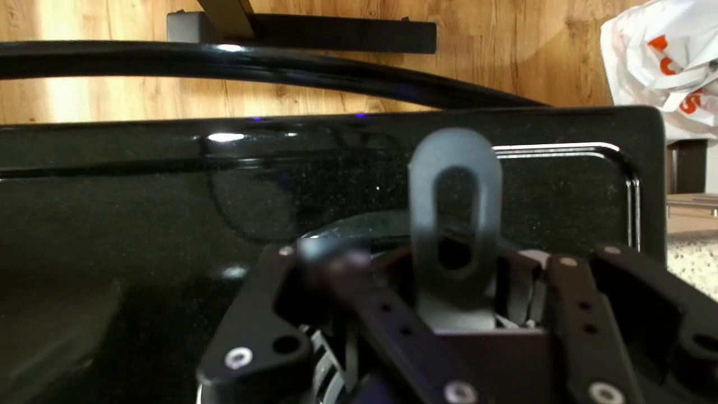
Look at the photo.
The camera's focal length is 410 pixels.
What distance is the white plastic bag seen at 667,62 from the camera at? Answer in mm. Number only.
979
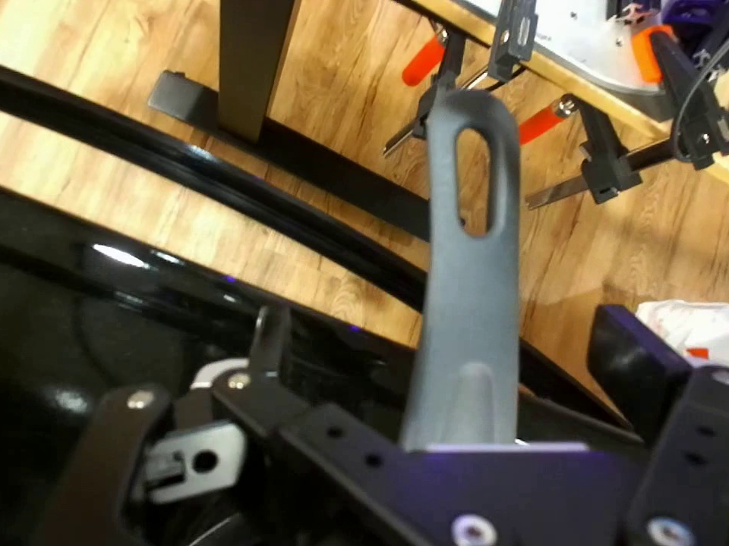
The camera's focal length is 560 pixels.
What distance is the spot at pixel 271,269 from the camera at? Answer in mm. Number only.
1162
